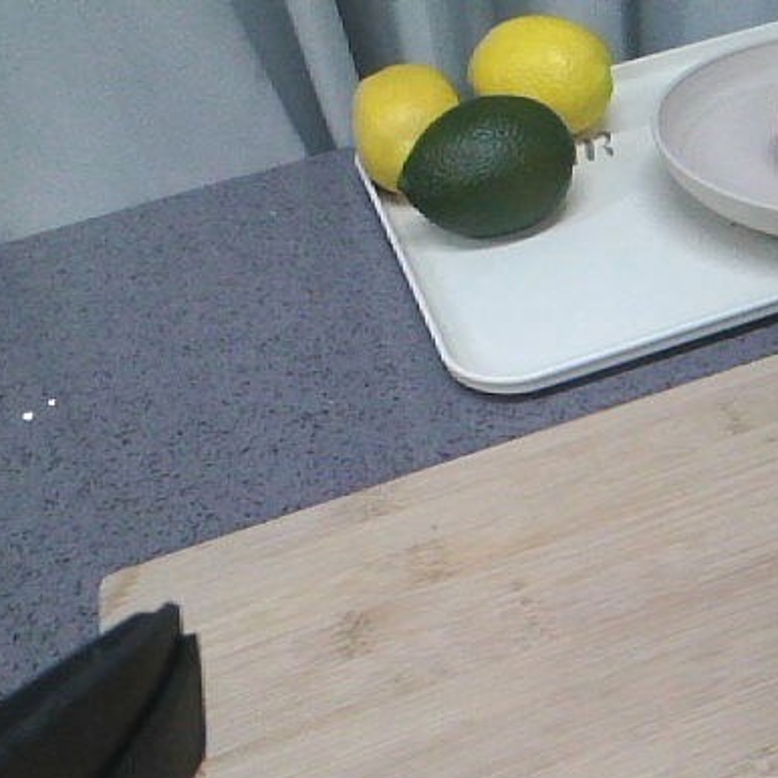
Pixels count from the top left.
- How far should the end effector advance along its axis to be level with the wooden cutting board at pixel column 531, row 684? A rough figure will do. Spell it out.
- fifteen centimetres
